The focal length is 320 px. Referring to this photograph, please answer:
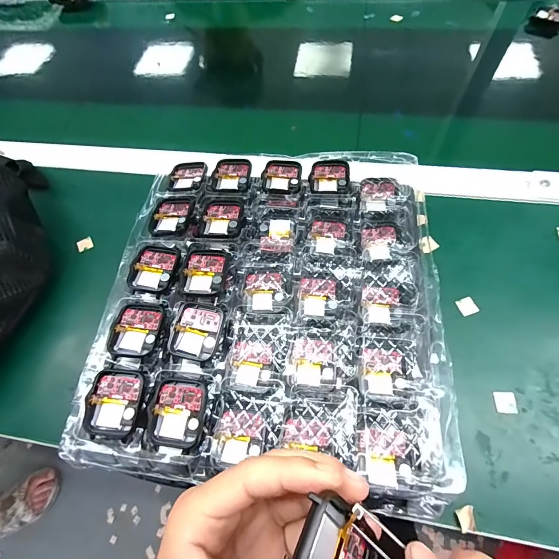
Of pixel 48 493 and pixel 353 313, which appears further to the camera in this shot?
pixel 48 493

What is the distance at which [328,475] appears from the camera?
0.138 meters

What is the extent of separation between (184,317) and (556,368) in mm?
306

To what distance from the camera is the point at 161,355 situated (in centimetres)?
24.1

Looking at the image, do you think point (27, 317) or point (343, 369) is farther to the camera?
point (27, 317)

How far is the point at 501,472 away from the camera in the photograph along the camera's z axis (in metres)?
0.233

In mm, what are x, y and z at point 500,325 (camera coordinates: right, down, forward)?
(196, 41, 280)

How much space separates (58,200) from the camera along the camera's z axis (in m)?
0.371

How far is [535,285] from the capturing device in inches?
11.53

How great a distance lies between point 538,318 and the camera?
28.1cm

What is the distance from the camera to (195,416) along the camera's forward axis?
0.714 feet

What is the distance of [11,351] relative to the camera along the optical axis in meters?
0.296

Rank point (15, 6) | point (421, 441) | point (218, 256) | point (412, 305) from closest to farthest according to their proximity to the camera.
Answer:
point (421, 441), point (412, 305), point (218, 256), point (15, 6)

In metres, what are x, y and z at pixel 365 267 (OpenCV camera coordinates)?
(0.072, -0.010, 0.264)

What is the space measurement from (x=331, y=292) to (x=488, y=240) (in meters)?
0.183

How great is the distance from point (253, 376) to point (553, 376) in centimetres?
24.2

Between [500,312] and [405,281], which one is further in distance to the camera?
[500,312]

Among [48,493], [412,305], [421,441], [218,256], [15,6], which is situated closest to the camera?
[421,441]

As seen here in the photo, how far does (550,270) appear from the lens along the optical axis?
0.976 ft

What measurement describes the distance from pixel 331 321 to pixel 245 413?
9.3 centimetres

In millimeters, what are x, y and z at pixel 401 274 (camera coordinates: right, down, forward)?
(99, -4, 257)

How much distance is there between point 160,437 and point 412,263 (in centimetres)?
23.0

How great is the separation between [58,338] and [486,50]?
834mm
